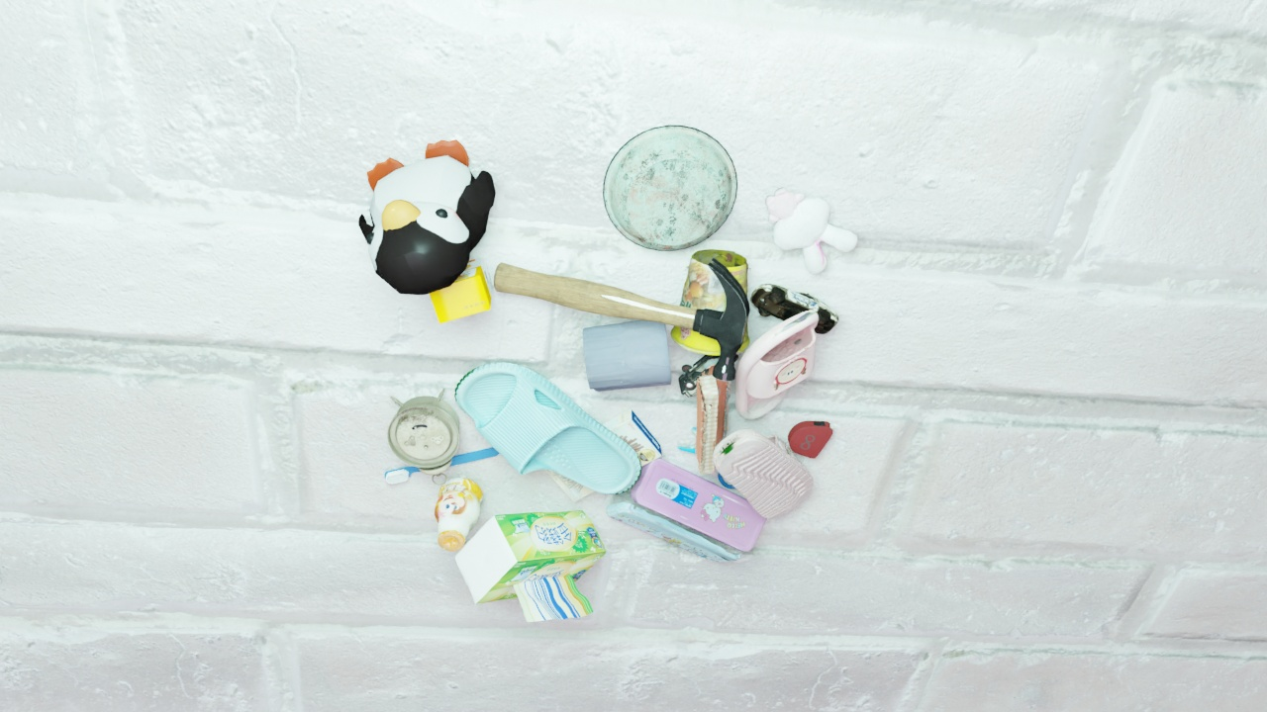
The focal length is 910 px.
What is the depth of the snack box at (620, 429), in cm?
126.6
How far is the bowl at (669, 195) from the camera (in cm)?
104.6
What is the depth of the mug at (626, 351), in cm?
115.6
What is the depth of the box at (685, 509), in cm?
132.5
